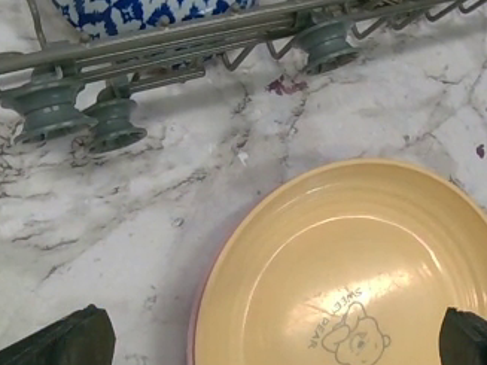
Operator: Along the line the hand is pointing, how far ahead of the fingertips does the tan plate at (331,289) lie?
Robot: 11.6 cm
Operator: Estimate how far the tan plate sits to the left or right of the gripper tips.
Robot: Right: 2.4 cm
